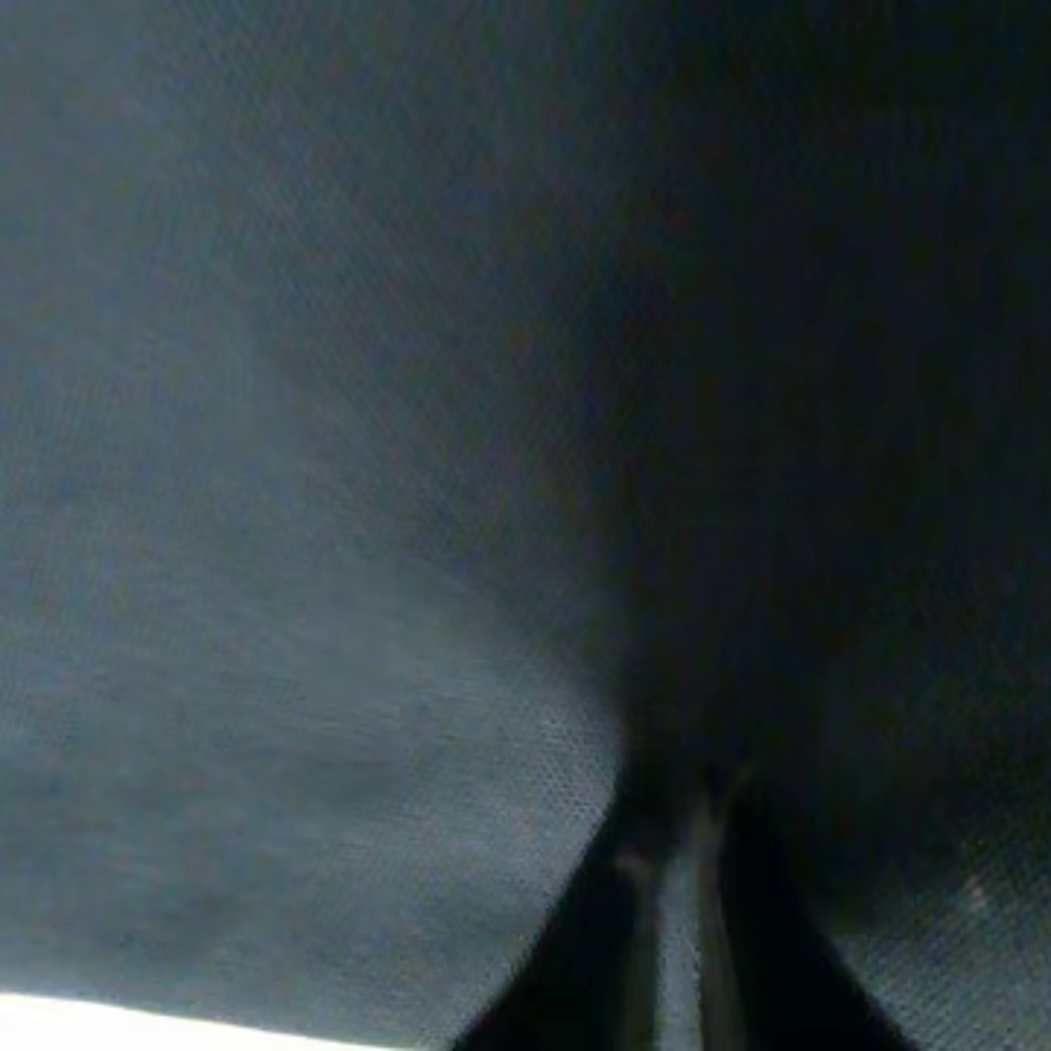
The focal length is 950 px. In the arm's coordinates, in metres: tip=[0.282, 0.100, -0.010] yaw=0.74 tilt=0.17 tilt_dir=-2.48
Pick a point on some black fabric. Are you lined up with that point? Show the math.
Black fabric: pixel (468, 410)
Going straight down, the gripper lands at: (674, 847)
Error right in the picture ≈ -0.018 m
Error up in the picture ≈ 0.047 m
Picture right, in the arm's axes = (cos(yaw), sin(yaw)) = (cos(0.74), sin(0.74)) = (0.738, 0.674)
Picture up, in the arm's axes = (-sin(yaw), cos(yaw)) = (-0.674, 0.738)
Move = error right × picture right + error up × picture up = -0.018 × (0.738, 0.674) + 0.047 × (-0.674, 0.738) = (-0.045, 0.023) m
Goal = tip + move = (0.282, 0.100) + (-0.045, 0.023) = (0.237, 0.123) m
Distance to move = √((-0.045)² + 0.023²) = 0.051 m
Lined up (within 0.02 m)? 0.051 ≥ 0.02, so no
